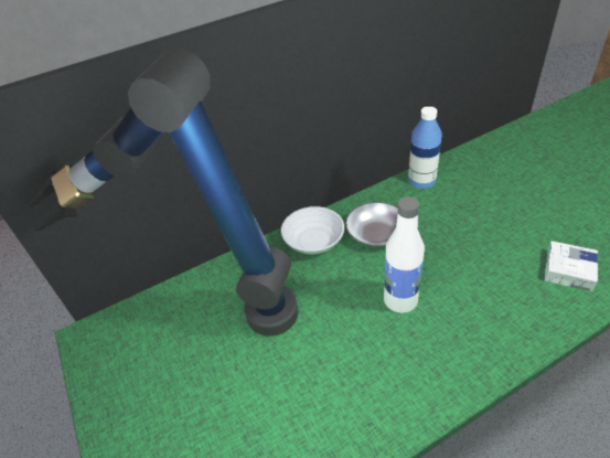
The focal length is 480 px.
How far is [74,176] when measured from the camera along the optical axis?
0.794m

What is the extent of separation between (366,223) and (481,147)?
0.387 m

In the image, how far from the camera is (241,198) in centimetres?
68.3

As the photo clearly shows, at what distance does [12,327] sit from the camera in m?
2.073

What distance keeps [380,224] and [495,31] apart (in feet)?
2.373

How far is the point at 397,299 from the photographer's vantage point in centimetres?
83.6

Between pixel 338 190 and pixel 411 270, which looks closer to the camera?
pixel 411 270

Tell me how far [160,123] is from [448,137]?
112.7cm

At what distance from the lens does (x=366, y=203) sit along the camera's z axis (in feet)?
3.368

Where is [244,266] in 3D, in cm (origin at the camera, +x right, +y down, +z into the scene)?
(-9.5, 5.9, 75.1)

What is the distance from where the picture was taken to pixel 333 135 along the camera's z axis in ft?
4.105

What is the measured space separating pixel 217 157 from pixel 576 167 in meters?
0.863

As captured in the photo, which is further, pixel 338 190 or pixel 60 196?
pixel 338 190

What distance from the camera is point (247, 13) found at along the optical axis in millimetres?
948

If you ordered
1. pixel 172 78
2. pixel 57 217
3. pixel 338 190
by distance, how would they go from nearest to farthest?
1. pixel 172 78
2. pixel 57 217
3. pixel 338 190

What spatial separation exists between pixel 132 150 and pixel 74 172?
144 mm

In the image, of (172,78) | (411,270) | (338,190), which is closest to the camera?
(172,78)

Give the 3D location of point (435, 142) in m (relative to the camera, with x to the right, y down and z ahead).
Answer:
(0.271, -0.179, 1.008)

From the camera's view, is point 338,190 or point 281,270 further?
point 338,190

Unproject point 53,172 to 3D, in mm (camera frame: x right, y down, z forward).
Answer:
(-446, -100, 839)

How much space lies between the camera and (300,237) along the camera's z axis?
1006 mm

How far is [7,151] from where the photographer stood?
86.3cm

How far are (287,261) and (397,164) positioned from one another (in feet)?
2.495
